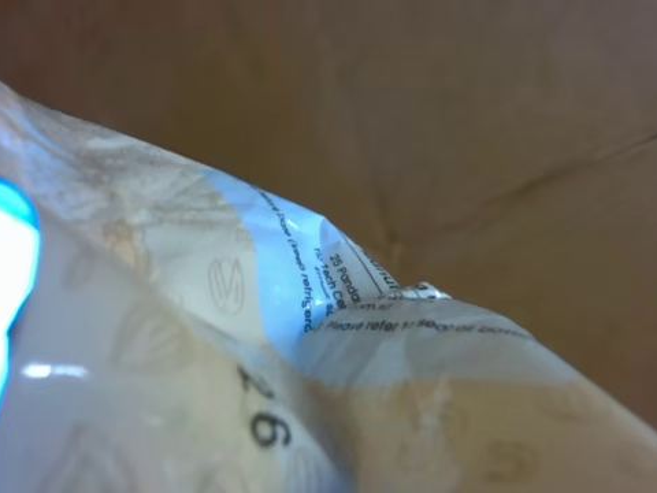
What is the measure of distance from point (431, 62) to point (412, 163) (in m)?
0.04

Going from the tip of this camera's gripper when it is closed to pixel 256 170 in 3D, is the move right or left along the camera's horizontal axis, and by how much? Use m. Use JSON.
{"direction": "left", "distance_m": 0.037}

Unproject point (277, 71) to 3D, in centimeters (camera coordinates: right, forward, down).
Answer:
(-1.9, 16.8, -6.6)

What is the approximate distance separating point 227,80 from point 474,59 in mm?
92

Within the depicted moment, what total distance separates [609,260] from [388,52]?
0.12 m

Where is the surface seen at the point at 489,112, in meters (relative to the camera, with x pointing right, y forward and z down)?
(0.060, 0.160, -0.050)

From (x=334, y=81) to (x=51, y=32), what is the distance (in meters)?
0.11

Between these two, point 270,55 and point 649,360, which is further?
point 649,360

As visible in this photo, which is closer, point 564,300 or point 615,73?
point 615,73

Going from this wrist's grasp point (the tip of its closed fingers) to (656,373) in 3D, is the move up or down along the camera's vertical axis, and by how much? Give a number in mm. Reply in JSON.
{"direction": "down", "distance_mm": 24}

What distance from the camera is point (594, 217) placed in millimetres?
168

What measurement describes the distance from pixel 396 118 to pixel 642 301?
0.428ft

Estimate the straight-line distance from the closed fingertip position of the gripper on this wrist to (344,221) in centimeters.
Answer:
10.3

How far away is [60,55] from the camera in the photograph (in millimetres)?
180

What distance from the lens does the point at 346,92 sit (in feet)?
0.55

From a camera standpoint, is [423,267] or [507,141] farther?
[423,267]

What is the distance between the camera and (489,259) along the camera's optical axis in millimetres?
182

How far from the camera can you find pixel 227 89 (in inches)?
6.85

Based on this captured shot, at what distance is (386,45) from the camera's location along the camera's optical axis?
6.20 inches

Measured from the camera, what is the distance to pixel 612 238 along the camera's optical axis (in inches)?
6.69

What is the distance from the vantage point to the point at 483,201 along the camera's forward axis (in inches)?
6.83

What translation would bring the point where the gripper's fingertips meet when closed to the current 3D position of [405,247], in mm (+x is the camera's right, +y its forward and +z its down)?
(26, 92, -34)

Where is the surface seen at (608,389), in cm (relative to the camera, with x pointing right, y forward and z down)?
(13.2, 19.8, 6.7)

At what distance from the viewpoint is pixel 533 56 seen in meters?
0.15

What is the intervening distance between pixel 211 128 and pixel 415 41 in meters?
0.09
